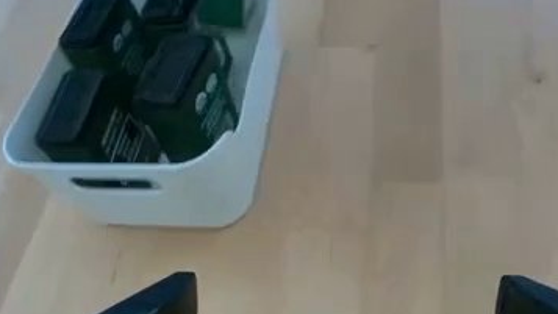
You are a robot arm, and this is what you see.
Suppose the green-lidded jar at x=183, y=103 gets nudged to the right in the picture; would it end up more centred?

yes

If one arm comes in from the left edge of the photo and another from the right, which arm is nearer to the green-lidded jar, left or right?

left

